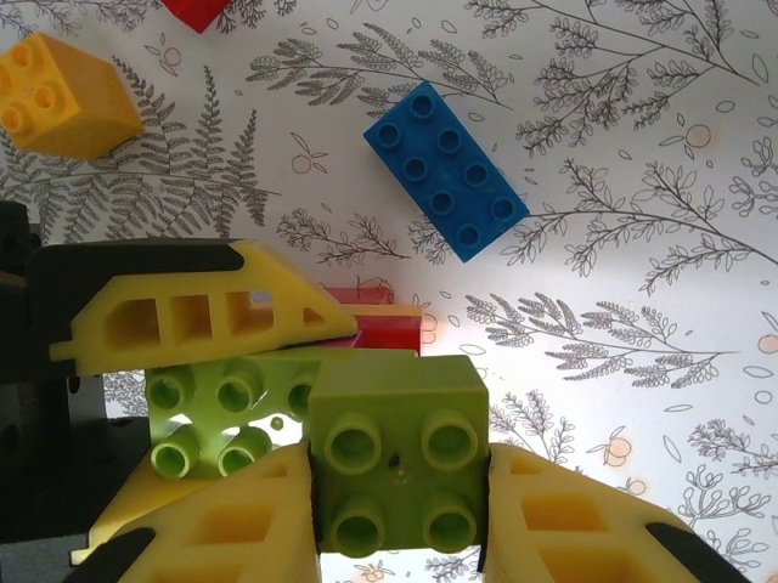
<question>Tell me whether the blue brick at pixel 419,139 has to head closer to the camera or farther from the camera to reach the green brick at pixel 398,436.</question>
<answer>Closer</answer>
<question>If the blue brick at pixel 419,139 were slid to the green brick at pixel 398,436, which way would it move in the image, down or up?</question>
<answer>Down</answer>
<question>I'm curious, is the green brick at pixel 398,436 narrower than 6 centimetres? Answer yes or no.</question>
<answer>Yes</answer>
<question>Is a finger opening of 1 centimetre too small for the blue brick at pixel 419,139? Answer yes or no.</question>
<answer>Yes</answer>
